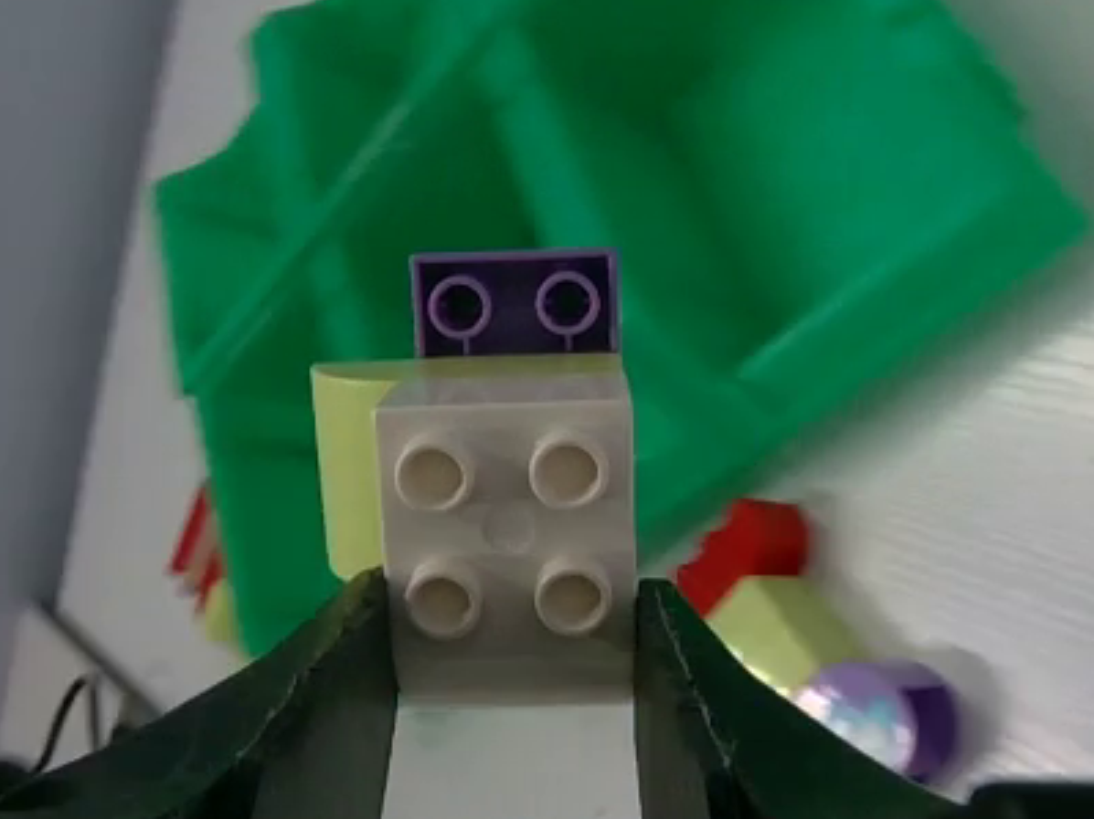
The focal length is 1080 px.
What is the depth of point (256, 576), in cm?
48.5
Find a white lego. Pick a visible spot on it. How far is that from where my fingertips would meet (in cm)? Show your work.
Where the fingertips would meet: pixel (517, 593), depth ≈ 14.9 cm
White lego: pixel (500, 467), depth ≈ 13.4 cm
Forward = object depth - fingertip depth = 13.4 - 14.9 = -1.5 cm
Right of the fingertips ≈ -0.2 cm
Down from the fingertips ≈ -1.8 cm
Distance = sqrt(forward^2 + right^2 + down^2) = sqrt((-1.5)^2 + (-0.2)^2 + (-1.8)^2) = 2.4 cm
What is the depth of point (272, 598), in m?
0.484
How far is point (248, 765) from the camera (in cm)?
8.1
